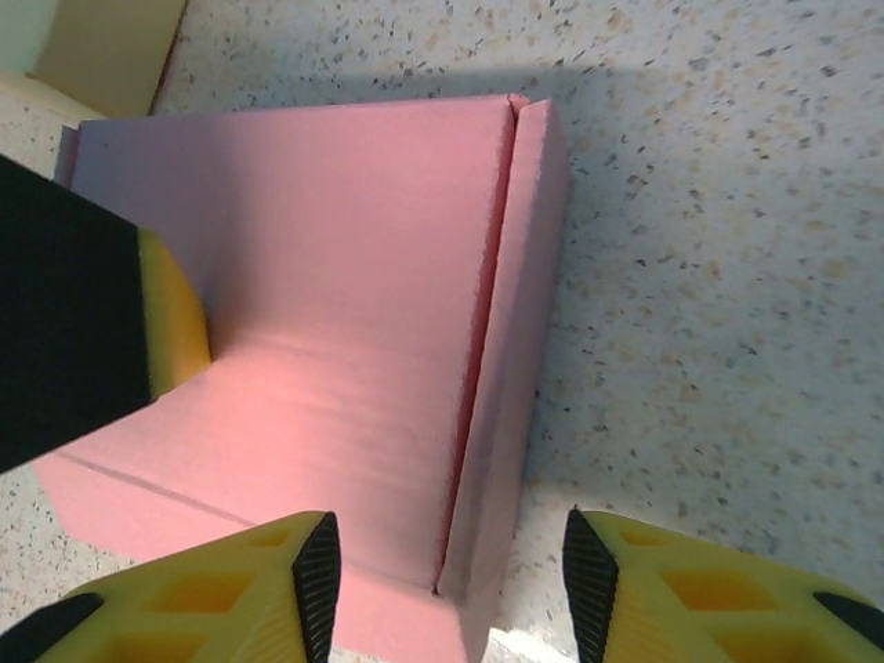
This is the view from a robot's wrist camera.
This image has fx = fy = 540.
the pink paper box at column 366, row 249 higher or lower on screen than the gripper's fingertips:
Higher
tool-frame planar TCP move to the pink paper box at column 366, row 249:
Left 1.9 centimeters / up 3.6 centimeters
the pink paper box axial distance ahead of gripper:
4.9 centimeters
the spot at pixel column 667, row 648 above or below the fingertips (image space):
Below
